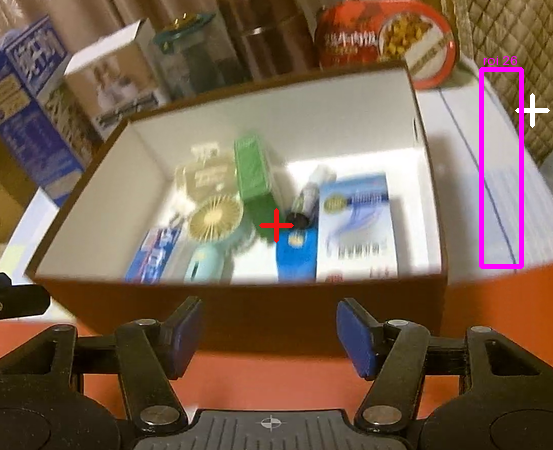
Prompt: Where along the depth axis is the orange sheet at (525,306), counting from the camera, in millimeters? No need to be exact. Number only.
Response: 260

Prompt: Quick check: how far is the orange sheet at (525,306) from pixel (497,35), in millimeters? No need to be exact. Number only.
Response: 448

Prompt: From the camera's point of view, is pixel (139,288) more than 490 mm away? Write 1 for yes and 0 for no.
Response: 0

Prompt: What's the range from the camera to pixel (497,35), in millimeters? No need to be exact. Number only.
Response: 473

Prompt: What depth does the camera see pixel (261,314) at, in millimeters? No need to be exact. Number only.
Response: 239

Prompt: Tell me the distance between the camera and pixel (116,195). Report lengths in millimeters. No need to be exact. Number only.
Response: 426

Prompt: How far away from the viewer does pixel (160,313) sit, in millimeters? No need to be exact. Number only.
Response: 272

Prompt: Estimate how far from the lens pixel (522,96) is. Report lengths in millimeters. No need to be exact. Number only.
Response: 533

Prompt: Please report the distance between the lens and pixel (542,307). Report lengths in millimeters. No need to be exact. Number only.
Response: 252

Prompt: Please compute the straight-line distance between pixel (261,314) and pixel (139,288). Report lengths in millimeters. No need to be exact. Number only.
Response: 83

